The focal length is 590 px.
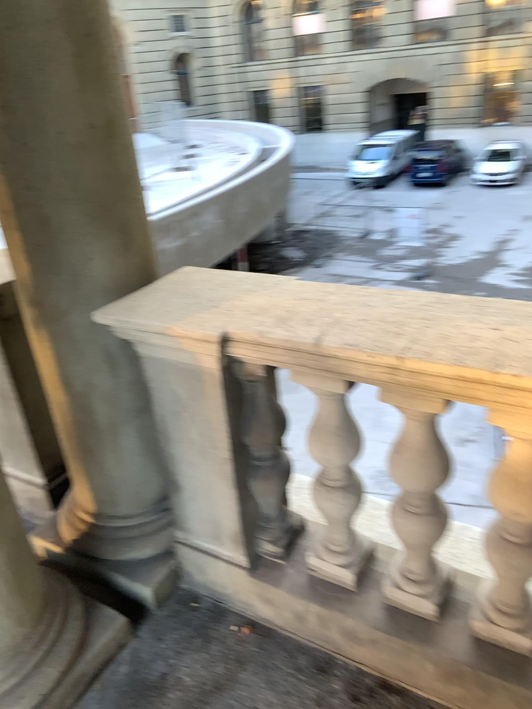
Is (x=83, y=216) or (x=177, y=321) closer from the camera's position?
(x=177, y=321)

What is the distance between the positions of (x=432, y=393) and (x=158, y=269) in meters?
1.25

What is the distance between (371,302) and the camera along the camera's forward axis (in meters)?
1.35

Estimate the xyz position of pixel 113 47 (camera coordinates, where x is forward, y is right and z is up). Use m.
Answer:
(1.51, -0.39, 0.77)

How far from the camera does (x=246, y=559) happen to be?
1747 mm

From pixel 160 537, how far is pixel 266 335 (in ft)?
3.25

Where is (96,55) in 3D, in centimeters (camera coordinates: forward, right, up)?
(146, -42, 72)

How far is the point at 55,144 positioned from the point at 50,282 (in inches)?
14.3

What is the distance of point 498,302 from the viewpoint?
1.29 metres

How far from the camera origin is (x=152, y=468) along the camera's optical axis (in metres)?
1.90

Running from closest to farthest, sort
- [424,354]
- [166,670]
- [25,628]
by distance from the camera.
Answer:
[424,354], [25,628], [166,670]

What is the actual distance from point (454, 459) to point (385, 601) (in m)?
0.49

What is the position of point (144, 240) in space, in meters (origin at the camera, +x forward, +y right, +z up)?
(1.72, -0.35, 0.31)

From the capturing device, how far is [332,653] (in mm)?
1688

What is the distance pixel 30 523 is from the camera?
220 cm

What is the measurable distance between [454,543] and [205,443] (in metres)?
0.92

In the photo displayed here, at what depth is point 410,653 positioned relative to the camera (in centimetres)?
152

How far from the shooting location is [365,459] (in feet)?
5.99

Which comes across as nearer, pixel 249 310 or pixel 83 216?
pixel 249 310

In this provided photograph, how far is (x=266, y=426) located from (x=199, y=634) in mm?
695

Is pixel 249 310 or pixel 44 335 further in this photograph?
pixel 44 335

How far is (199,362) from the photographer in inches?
58.0

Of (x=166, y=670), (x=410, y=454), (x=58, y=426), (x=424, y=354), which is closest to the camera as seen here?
(x=424, y=354)
